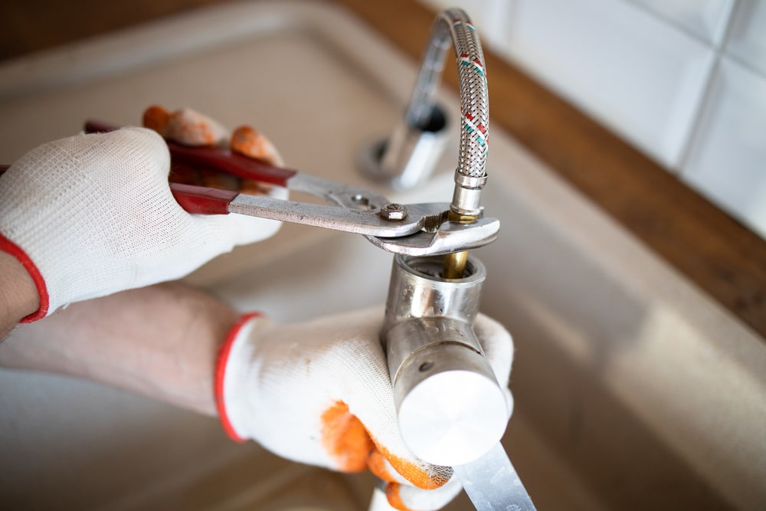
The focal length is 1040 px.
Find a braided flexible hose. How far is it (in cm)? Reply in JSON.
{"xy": [469, 93], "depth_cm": 44.2}
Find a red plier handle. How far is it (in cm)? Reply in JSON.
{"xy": [214, 165], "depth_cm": 52.8}
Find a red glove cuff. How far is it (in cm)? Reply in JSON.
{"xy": [223, 372], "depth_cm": 53.5}
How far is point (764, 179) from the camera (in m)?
0.563
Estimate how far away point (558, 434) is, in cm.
62.9
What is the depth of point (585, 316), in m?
0.595
